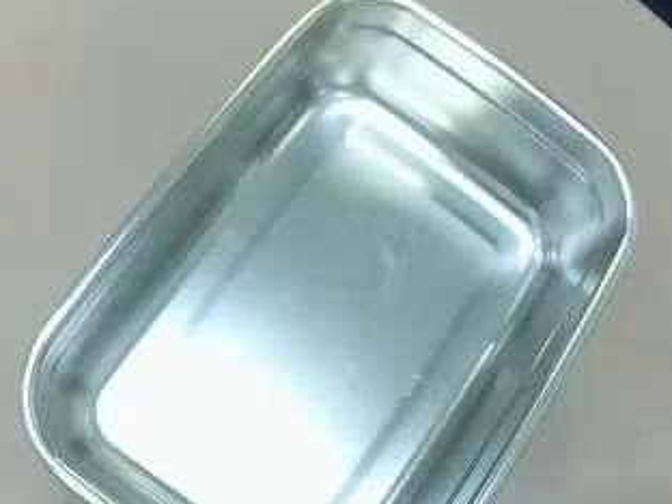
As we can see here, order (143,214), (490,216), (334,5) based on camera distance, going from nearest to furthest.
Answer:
(143,214) < (334,5) < (490,216)

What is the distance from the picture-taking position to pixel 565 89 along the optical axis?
325 mm

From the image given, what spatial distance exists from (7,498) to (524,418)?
0.546ft

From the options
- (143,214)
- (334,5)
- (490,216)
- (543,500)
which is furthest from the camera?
(490,216)

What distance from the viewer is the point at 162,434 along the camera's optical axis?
0.811 ft

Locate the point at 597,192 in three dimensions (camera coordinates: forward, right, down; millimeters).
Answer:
(262, 91, -22)

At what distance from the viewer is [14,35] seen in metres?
0.281

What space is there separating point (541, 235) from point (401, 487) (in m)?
0.111

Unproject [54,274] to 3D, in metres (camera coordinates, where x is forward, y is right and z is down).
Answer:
(0.257, -0.096, 0.006)

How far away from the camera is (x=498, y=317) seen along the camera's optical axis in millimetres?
284

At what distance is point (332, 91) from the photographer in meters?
0.290

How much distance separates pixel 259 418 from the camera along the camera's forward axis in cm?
25.6

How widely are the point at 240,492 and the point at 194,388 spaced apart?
0.124 feet

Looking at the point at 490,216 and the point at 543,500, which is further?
the point at 490,216

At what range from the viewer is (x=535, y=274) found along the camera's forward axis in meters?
0.291

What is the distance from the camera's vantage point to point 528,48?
0.327 metres

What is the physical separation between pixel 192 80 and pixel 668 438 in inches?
9.11

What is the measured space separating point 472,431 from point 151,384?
108 mm

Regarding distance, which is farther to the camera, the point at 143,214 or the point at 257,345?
the point at 257,345

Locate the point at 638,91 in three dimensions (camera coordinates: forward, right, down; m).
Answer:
(0.334, 0.138, -0.075)

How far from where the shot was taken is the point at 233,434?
0.252m

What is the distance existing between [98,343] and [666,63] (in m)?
0.282
